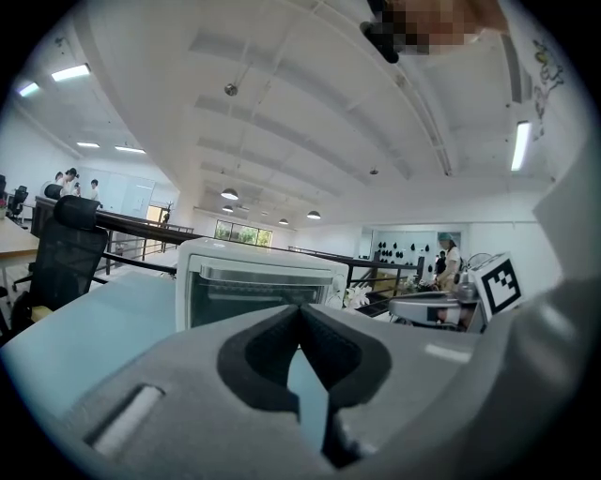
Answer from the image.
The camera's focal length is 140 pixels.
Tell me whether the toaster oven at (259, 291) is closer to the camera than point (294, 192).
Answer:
yes
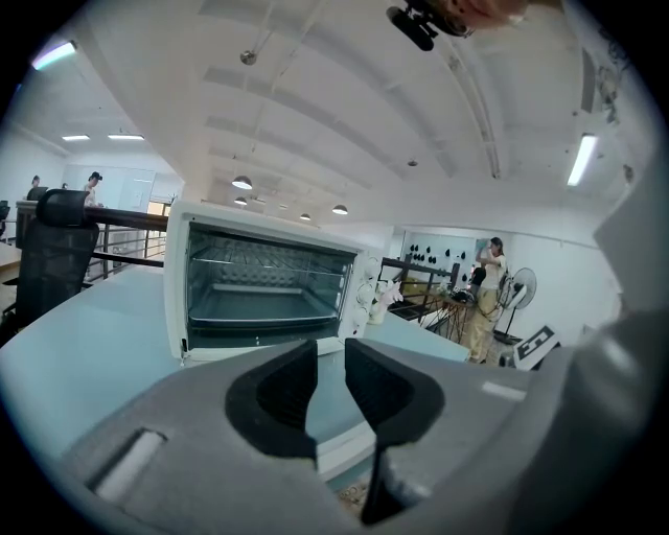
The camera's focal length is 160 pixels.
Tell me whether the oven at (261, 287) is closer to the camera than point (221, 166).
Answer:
yes
